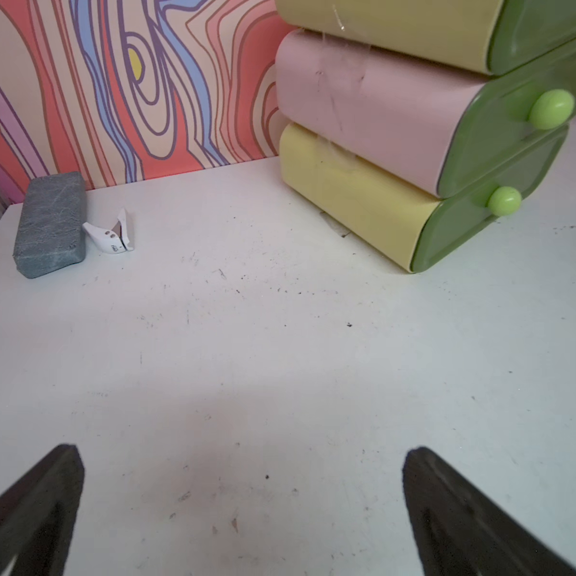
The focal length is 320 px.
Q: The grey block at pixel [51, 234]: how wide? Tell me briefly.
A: 6.9 centimetres wide.
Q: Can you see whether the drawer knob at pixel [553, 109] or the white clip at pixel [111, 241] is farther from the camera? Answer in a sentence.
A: The white clip is the farther one.
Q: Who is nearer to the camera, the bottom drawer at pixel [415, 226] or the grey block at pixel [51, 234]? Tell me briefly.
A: The bottom drawer.
